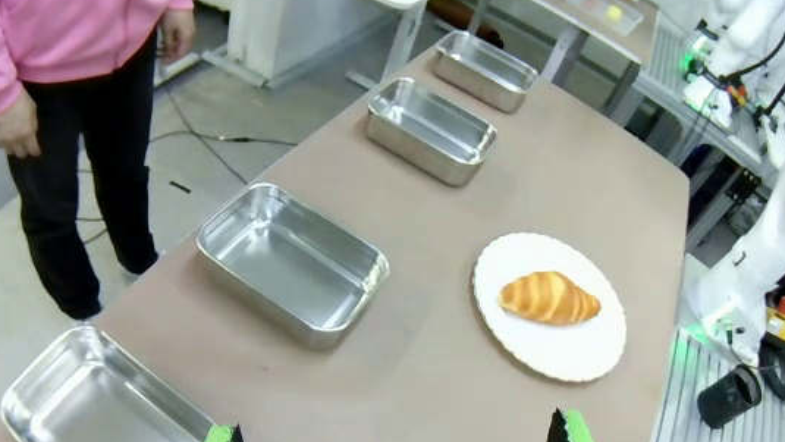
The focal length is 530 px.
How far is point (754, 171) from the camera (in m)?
1.410
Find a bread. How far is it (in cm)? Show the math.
Pixel: (548, 297)
Edge pixels: (550, 270), (550, 325)
Size in pixels = 325 - 270 = 55 px
Actual size ≈ 6.8 cm
Distance = focal length × actual size / size in pixels = 530 × 6.8 / 55 = 65.5 cm
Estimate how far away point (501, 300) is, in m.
0.621
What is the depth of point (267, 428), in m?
0.487
